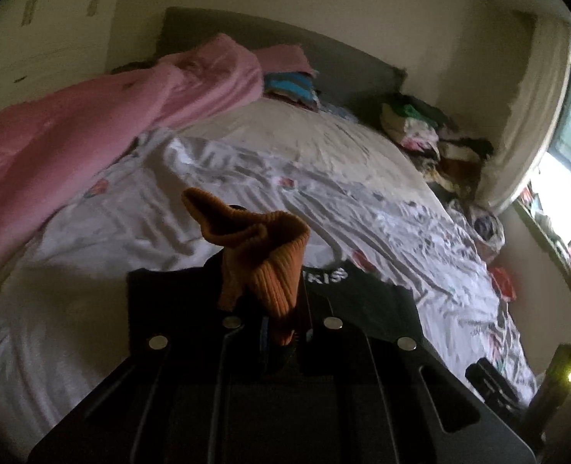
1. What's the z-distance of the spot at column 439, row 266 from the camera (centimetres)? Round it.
55
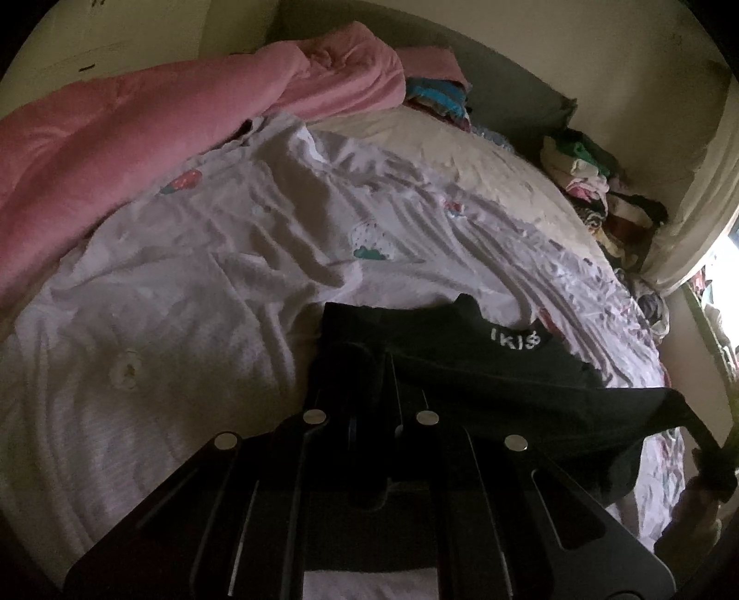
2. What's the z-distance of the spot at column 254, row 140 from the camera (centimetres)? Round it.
42
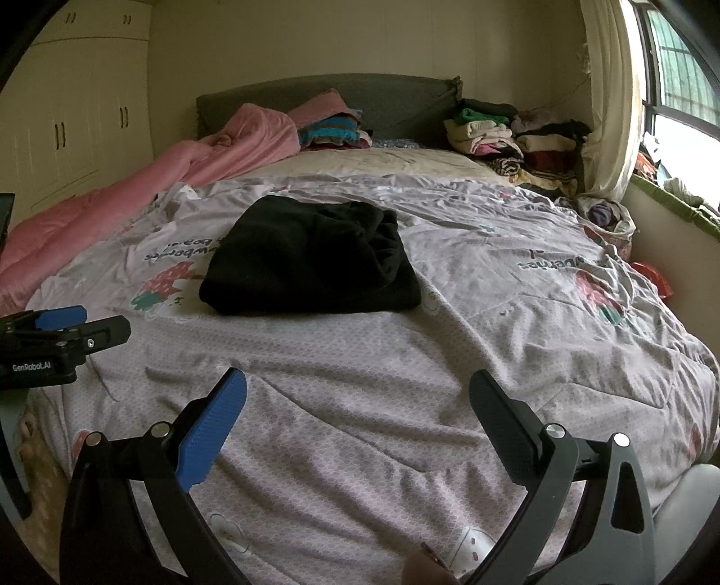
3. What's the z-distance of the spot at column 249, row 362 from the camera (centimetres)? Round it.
19
